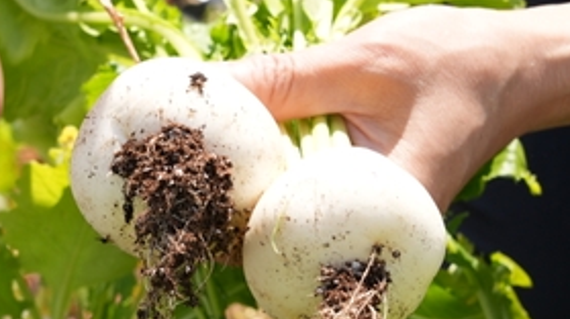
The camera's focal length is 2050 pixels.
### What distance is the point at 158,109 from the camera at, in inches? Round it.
31 inches

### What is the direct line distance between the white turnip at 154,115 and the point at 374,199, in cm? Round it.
9 centimetres

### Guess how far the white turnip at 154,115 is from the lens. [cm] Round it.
79 centimetres

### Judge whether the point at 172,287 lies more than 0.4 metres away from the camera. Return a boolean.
true

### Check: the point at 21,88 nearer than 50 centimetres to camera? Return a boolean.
false

